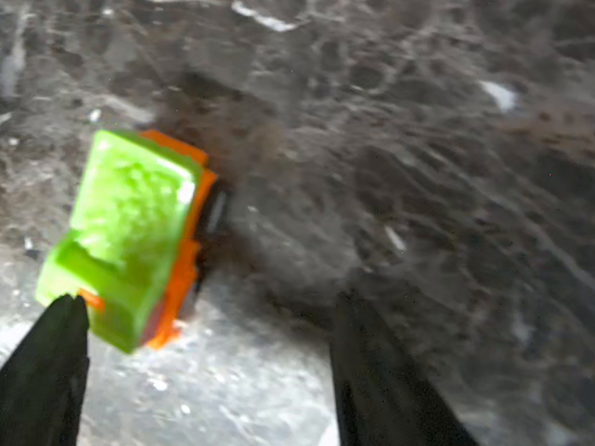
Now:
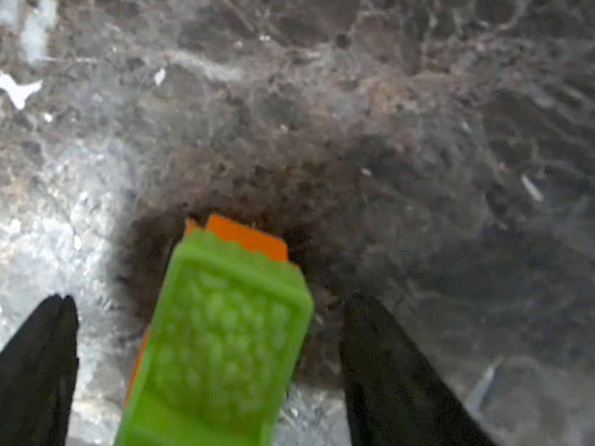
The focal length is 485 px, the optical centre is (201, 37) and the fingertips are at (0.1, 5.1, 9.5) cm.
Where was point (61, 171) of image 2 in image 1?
[20, 185]
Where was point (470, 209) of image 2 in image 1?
[339, 250]
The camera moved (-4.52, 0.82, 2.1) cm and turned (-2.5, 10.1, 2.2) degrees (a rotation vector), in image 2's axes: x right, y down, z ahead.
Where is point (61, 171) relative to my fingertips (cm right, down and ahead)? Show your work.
Same point in image 1: (20, 185)
Lens distortion: small
Without the rotation = (20, 185) rotated by (2.5, -10.1, -2.2) degrees = (-76, 183)
Shift in x = -76 - 61 = -137 px
Pixels from centre = -76 - 201 = -277 px
Depth = (focal length * move right - pixels from centre * move ahead) / shift = (485 * (-4.52) - (-277) * 2.1) / (-137) = (-2192.2 - (-581.7)) / (-137) = -1610.5 / (-137) = 11.8 cm
Right of the camera ≈ -3.4 cm
Down from the camera ≈ 3.0 cm
Offset = (right, down, depth) - fingertips = (-3.4, 3.0, 11.8) - (0.1, 5.1, 9.5) = (-3.5, -2.1, 2.3) cm
Between the fingers? no
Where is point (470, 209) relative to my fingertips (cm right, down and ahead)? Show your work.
Same point in image 1: (339, 250)
Lens distortion: small
Without the rotation = (339, 250) rotated by (2.5, -10.1, -2.2) degrees = (256, 215)
Shift in x = 256 - 470 = -214 px
Pixels from centre = 256 - 201 = 55 px
Depth = (focal length * move right - pixels from centre * move ahead) / shift = (485 * (-4.52) - 55 * 2.1) / (-214) = (-2192.2 - 115.5) / (-214) = -2307.7 / (-214) = 10.8 cm
Right of the camera ≈ 6.0 cm
Down from the camera ≈ 3.6 cm
Offset = (right, down, depth) - fingertips = (6.0, 3.6, 10.8) - (0.1, 5.1, 9.5) = (5.9, -1.5, 1.3) cm
Between the fingers? no
